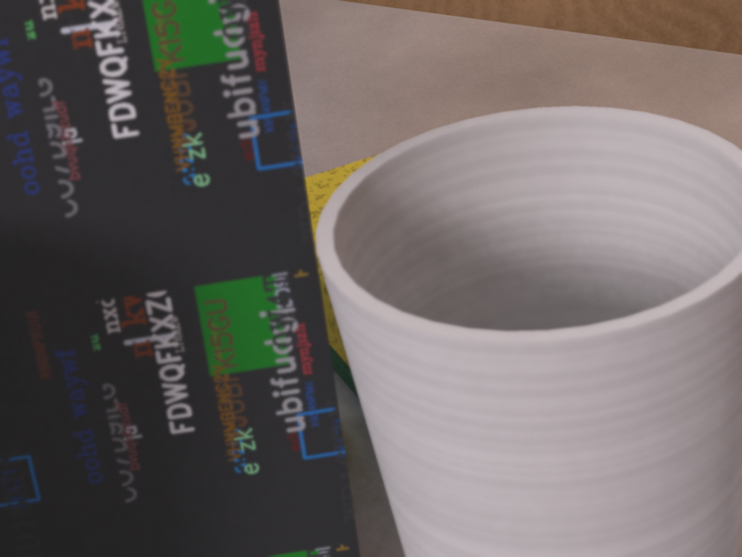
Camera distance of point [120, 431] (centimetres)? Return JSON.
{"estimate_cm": 43.7}
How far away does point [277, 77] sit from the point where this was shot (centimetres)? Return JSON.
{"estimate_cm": 40.2}
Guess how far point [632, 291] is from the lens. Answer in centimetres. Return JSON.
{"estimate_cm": 43.8}
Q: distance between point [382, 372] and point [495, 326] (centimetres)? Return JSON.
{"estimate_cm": 6.3}
